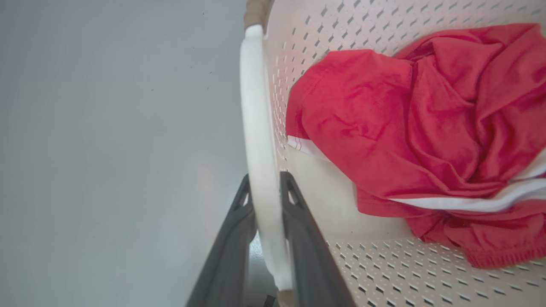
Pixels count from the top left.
distance from camera to the red cloth at pixel [405, 128]? Tell me briefly.
Somewhere near 17.0 centimeters.

Which sits further from the lens, the point at [152, 215] or the point at [460, 220]? Answer in a sentence.
The point at [152, 215] lies farther out.

Is the point at [173, 256] less than 20 centimeters out from the lens?
nope

Give me the direct distance from the point at [443, 14] to the red cloth at pixel [405, 128]. Tell me briefly.
Approximately 9.4 centimeters.

What's the range from the camera to the point at [469, 279]? Tell me briefly.
Roughly 13.6 centimeters from the viewpoint.

Quick one: the point at [55, 237] or the point at [489, 255], which is farther out from the camera? Answer in a sentence.
I'd go with the point at [55, 237].

